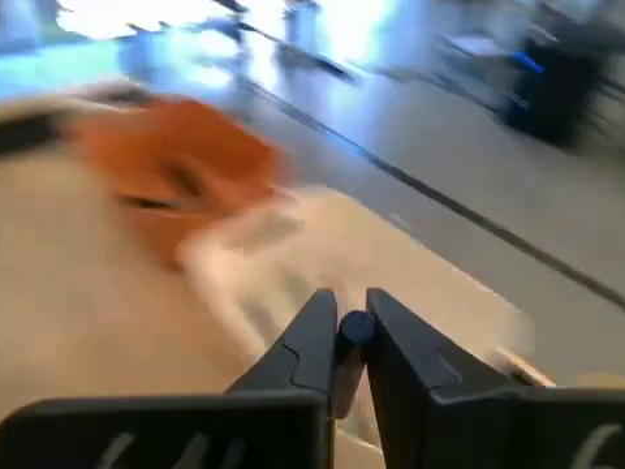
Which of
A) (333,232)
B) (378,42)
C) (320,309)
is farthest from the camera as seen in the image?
(378,42)

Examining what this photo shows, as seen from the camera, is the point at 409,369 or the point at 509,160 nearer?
the point at 409,369

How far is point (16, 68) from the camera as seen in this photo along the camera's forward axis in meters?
2.57

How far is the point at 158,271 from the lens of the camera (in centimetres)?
39.0

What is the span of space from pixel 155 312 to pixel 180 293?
0.088 ft

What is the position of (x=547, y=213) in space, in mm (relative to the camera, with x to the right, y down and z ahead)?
(1106, -101, 1973)

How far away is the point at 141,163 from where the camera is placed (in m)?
0.49

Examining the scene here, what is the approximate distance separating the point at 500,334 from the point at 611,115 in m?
3.11

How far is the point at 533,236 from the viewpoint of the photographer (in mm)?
1835

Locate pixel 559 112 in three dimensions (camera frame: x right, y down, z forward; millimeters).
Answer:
(1487, -734, 2522)

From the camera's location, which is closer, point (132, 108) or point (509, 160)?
point (132, 108)

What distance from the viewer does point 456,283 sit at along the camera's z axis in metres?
0.30

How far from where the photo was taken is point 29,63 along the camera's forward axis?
8.595ft

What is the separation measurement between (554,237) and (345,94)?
1611mm

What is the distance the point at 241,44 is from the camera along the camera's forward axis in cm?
327.2

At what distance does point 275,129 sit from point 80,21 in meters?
1.55

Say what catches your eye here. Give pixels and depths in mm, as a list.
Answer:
- short blue stick [352,330]: 90 mm

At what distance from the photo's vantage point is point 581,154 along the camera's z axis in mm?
2409
